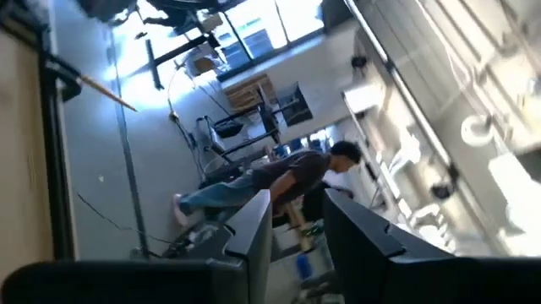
depth reading for point (x=206, y=81) ... 492 cm
camera-nearest of point (x=154, y=29) and point (x=186, y=78) ... point (x=154, y=29)
closest between point (x=514, y=70) and point (x=405, y=42) ... point (x=514, y=70)
